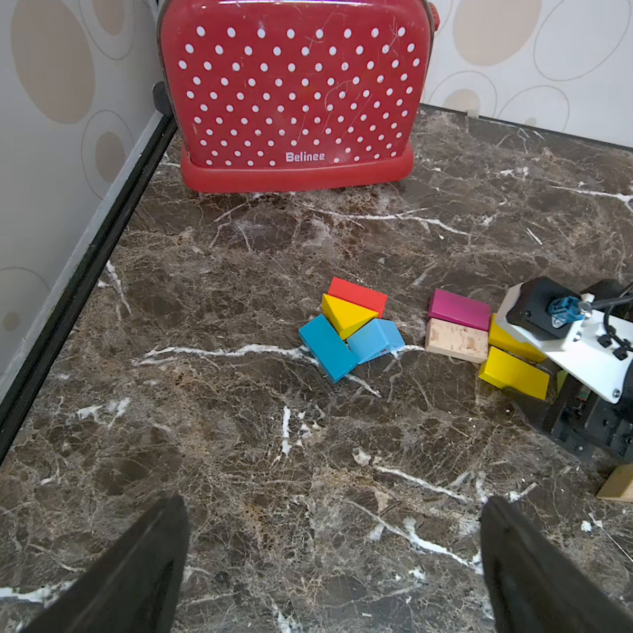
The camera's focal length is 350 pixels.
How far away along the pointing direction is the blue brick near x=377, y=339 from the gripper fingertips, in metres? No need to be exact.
I'd say 0.23 m.

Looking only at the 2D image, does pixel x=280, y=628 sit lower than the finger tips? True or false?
True.

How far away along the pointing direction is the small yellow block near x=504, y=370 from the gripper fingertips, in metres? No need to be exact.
I'd say 0.22 m.

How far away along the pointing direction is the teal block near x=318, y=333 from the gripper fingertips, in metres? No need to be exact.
I'd say 0.24 m.

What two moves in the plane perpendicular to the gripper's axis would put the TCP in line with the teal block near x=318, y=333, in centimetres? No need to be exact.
The sideways and vertical offset from the gripper's axis to the teal block near x=318, y=333 is 1 cm left and 8 cm down.

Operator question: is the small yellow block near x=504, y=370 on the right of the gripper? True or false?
True

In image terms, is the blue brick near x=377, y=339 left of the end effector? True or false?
False

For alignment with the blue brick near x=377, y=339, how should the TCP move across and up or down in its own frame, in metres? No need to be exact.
The alignment correction needed for the blue brick near x=377, y=339 in the gripper's own frame is 0.05 m right and 0.08 m down.

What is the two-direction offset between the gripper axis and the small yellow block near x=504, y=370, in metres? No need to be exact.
To line the gripper up with the small yellow block near x=504, y=370 in its own frame, it should move 0.17 m right and 0.11 m down.

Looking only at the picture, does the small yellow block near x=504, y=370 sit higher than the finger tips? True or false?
True.

